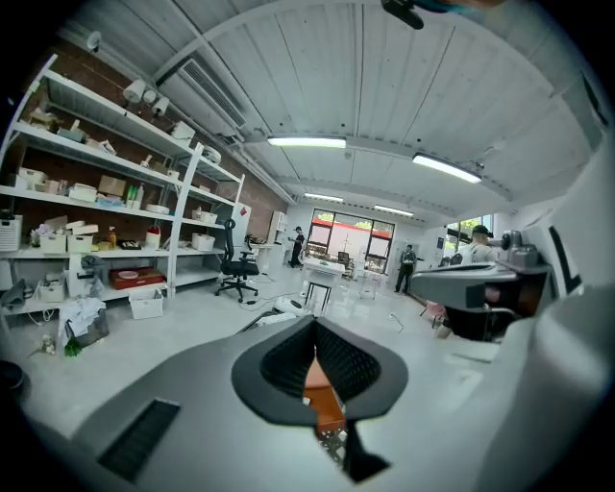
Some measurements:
What's the camera depth reading for the point at (222,277)? Use m. Return JSON. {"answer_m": 2.42}
quick check: the point at (340,319) or the point at (379,185) closer to cam? Return JSON. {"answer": "point at (340,319)"}
Is the point at (211,273) in excess of 3 meters from the lens? Return JSON. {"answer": false}
Which one is more in the foreground, the point at (339,196) or the point at (180,219)? Return JSON. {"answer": "point at (180,219)"}
Find the depth of the point at (234,276). Use m. Return JSON. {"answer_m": 2.15}
